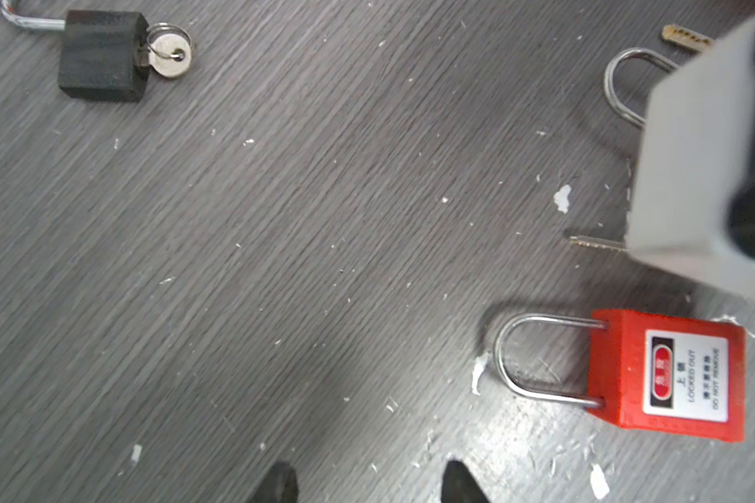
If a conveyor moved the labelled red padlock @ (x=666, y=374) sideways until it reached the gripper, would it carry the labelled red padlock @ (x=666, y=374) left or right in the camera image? left
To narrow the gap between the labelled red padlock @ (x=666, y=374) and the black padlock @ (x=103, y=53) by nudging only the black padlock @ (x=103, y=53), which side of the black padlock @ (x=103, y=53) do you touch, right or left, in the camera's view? left
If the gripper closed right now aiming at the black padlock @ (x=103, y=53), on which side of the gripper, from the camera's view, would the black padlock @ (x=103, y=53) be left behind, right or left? left
